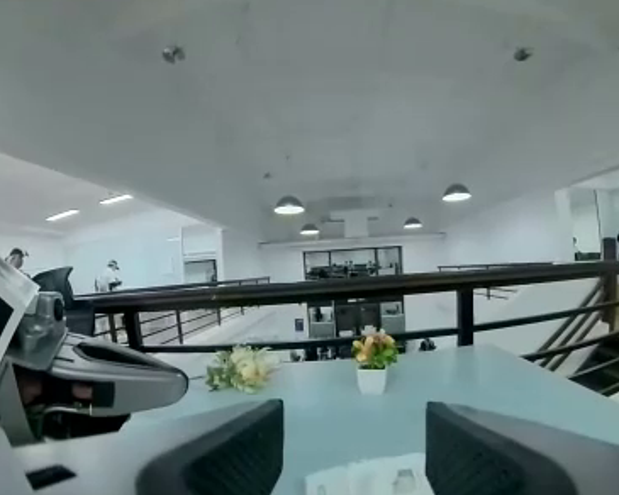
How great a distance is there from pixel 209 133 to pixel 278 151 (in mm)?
1242

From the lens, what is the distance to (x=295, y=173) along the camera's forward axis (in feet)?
17.665

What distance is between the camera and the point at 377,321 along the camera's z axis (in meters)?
7.603

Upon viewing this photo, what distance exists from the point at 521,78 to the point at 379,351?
3.989 m

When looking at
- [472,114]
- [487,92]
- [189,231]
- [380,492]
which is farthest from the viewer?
[189,231]

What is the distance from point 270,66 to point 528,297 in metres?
3.955

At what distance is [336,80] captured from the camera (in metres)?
2.997

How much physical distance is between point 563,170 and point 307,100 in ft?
12.266

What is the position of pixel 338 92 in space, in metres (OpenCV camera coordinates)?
(0.327, -2.085, 3.206)

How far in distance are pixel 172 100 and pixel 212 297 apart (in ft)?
10.291

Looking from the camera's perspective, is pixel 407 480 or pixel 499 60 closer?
pixel 407 480

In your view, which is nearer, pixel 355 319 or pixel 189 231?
pixel 189 231

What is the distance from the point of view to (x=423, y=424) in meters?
0.361

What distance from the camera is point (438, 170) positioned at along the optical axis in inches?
199.45

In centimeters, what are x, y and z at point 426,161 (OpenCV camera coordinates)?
(232.1, -180.7, 480.0)

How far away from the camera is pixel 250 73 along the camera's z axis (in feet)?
9.229

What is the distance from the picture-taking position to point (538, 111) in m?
2.607

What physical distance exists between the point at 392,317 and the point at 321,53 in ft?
23.246

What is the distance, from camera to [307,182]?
5801 millimetres

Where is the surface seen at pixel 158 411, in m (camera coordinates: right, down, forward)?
(-0.368, 0.365, 0.496)

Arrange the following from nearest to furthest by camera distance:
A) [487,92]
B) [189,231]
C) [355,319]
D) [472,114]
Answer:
[487,92] → [472,114] → [189,231] → [355,319]

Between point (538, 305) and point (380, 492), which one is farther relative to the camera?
point (538, 305)

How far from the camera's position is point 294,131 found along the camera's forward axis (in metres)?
4.048
